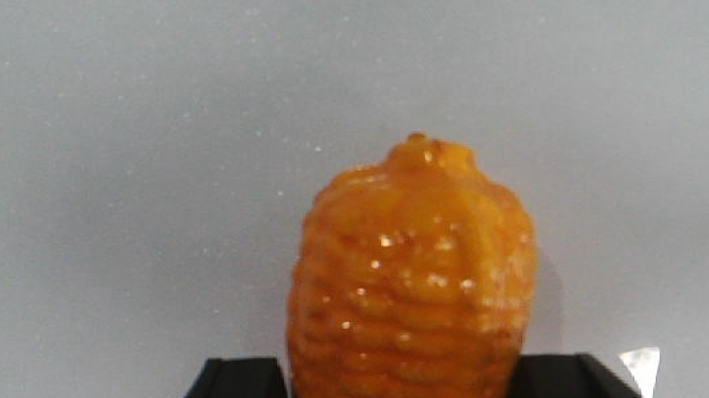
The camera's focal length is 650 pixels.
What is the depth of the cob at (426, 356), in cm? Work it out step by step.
True size ≈ 3.7 cm
Opposite edges: (287, 339), (513, 367)
Apparent size = √((513 - 287)² + (367 - 339)²) = 228 px
Depth = focal length × true size / apparent size = 650 × 3.7 / 228 = 10.5 cm
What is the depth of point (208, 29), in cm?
15.0
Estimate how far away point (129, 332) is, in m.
0.162
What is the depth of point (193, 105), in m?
0.152
